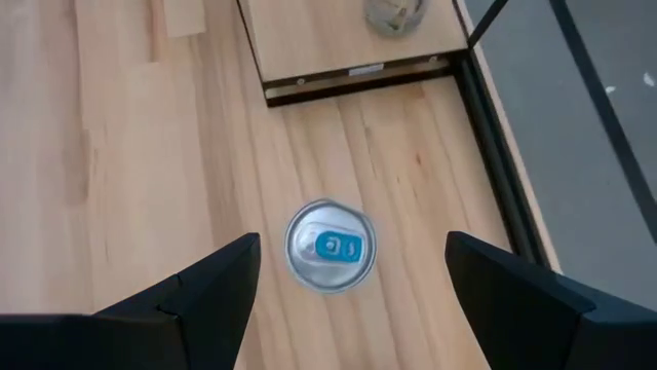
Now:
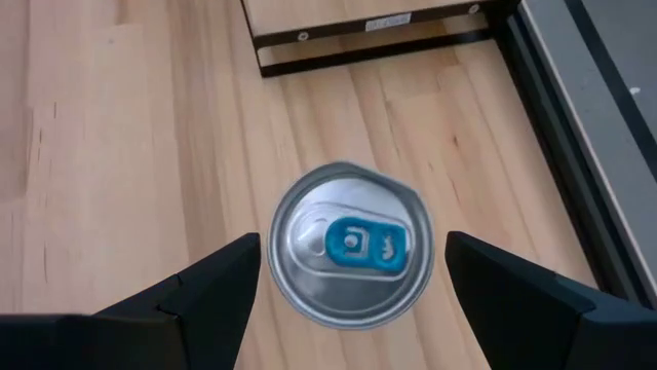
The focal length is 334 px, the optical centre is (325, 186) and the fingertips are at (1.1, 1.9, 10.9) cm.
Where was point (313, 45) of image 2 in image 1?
[308, 85]
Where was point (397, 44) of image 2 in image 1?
[376, 80]
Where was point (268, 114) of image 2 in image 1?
[272, 136]
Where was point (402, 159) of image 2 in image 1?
[377, 173]
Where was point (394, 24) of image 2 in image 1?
[371, 70]
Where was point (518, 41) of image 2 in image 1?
[469, 81]
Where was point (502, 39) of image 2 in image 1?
[459, 75]
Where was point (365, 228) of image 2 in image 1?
[338, 237]
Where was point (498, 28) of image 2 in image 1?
[456, 67]
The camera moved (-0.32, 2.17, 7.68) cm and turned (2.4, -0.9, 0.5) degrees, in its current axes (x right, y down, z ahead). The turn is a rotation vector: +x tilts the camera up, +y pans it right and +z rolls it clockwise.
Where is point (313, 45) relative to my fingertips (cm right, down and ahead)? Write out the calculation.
In image 1: (308, 85)
Lens distortion: small
Without the rotation = (308, 85) rotated by (-2.4, 0.9, -0.5) degrees = (313, 100)
Disparity in y = 100 − 45 = 55 px
Pixels from centre = 100 − 186 = -86 px
Depth = (focal length × move down − pixels from centre × move ahead) ÷ disparity = (334 × 2.17 − (-86) × 7.68) ÷ 55 = (724.78 − (-660.48)) ÷ 55 = 1385.26 ÷ 55 = 25.2 cm
Right of the camera = (x − centre x) × depth ÷ focal length = (313 − 325) × 25.2 ÷ 334 = -0.9 cm
Down from the camera = (y − centre y) × depth ÷ focal length = (45 − 186) × 25.2 ÷ 334 = -10.6 cm
Offset = (right, down, depth) − fingertips = (-0.9, -10.6, 25.2) − (1.1, 1.9, 10.9) = (-2.0, -12.5, 14.3) cm
Between the fingers? no
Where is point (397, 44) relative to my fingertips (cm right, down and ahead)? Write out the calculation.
In image 1: (376, 80)
Lens distortion: small
Without the rotation = (376, 80) rotated by (-2.4, 0.9, -0.5) degrees = (380, 95)
Disparity in y = 95 − 44 = 51 px
Pixels from centre = 95 − 186 = -91 px
Depth = (focal length × move down − pixels from centre × move ahead) ÷ disparity = (334 × 2.17 − (-91) × 7.68) ÷ 51 = (724.78 − (-698.88)) ÷ 51 = 1423.66 ÷ 51 = 27.9 cm
Right of the camera = (x − centre x) × depth ÷ focal length = (397 − 325) × 27.9 ÷ 334 = 6.0 cm
Down from the camera = (y − centre y) × depth ÷ focal length = (44 − 186) × 27.9 ÷ 334 = -11.9 cm
Offset = (right, down, depth) − fingertips = (6.0, -11.9, 27.9) − (1.1, 1.9, 10.9) = (4.9, -13.8, 17.0) cm
Between the fingers? no
